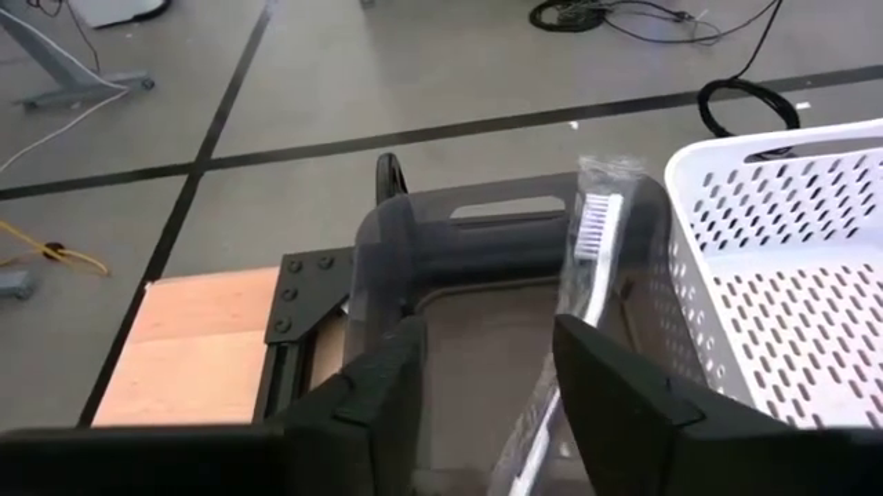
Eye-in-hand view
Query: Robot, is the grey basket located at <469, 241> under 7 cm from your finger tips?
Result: no
